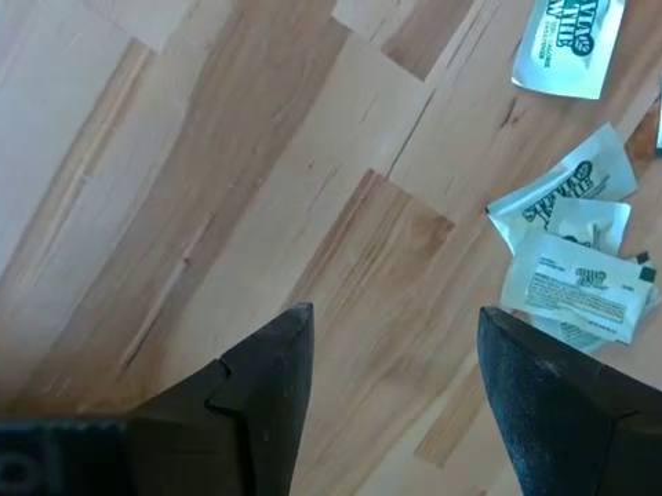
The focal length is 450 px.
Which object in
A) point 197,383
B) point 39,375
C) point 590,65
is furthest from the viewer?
point 39,375

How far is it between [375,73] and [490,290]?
103 millimetres

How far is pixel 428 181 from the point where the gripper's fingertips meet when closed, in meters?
0.09

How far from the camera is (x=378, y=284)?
0.19 meters

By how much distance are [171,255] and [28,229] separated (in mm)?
54

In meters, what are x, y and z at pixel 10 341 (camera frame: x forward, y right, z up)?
(0.186, -0.128, -0.037)

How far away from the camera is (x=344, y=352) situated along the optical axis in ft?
0.63

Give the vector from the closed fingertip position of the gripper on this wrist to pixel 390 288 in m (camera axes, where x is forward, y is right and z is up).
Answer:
(0.081, 0.008, 0.003)

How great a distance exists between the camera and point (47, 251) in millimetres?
181

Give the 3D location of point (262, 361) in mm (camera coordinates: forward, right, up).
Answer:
(76, -11, -19)

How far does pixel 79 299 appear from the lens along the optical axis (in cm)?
18.5

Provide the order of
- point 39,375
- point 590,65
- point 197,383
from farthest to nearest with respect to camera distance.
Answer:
point 39,375 → point 590,65 → point 197,383

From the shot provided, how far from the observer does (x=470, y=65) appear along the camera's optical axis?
17.6 centimetres

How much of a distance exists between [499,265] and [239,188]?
11.4 centimetres

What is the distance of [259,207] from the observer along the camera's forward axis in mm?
181

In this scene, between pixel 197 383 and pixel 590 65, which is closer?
pixel 197 383

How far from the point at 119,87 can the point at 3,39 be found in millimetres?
41

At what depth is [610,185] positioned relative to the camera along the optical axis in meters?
0.18

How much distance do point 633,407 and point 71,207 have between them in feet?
0.62

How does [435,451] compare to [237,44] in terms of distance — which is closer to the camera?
[237,44]

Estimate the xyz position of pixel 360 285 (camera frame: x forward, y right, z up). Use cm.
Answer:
(18.9, 1.3, -1.6)

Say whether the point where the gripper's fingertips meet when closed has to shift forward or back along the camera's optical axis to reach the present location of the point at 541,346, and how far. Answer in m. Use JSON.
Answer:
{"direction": "back", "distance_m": 0.028}

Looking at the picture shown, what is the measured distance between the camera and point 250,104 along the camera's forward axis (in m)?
0.17

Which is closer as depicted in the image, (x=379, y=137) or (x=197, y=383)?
(x=197, y=383)

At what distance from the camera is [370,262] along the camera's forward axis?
0.614 feet

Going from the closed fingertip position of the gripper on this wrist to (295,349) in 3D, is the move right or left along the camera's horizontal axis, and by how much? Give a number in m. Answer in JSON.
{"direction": "left", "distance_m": 0.024}

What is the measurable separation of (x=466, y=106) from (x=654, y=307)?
12.9 cm
